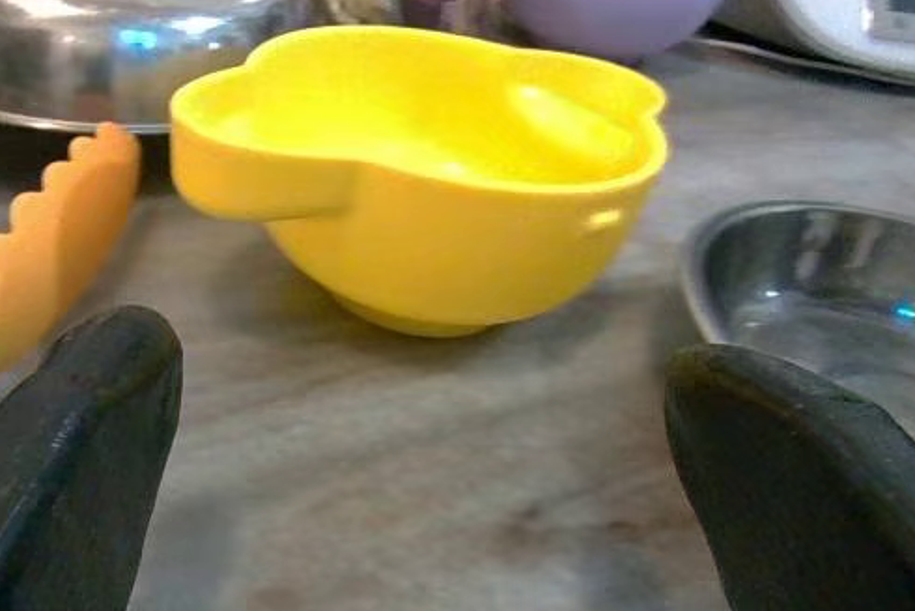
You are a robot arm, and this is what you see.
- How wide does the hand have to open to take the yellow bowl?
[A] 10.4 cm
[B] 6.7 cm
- A
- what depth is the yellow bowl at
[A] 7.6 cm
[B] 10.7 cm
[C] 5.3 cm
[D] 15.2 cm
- D
